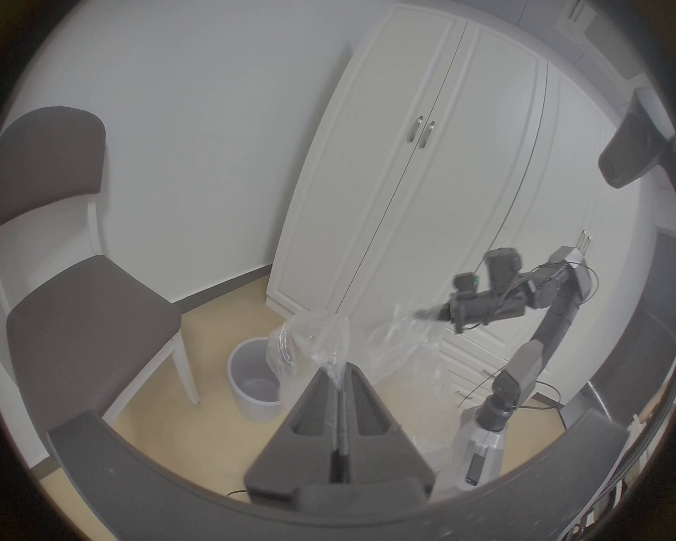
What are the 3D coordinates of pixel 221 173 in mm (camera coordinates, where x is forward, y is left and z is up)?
(581, 454, 381)

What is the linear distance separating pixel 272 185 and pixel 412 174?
693mm

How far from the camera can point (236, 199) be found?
719mm

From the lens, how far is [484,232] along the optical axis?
0.527 meters

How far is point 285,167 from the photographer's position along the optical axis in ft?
2.895

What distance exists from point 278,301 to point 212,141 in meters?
0.796

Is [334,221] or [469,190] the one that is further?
[334,221]

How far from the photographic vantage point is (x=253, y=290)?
1.087m

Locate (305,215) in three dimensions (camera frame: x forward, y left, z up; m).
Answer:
(0.762, 0.142, 0.240)

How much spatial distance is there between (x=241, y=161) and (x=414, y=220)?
730mm

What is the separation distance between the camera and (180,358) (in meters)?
0.319

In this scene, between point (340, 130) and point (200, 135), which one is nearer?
point (200, 135)

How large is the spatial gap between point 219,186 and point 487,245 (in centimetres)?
103.9

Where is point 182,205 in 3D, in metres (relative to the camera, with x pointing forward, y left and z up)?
(0.503, 0.556, 0.235)

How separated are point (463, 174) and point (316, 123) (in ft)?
2.710

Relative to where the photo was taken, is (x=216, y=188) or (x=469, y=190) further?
(x=216, y=188)

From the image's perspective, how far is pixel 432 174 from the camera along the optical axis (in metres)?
0.544

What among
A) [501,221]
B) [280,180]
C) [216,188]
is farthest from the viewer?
[280,180]

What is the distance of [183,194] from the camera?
0.488 meters

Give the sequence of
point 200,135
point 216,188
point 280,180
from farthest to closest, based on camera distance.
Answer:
point 280,180, point 216,188, point 200,135

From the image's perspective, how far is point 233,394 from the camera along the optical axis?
16.45 inches

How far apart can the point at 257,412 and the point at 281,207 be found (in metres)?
1.022

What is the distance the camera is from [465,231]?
0.554 meters
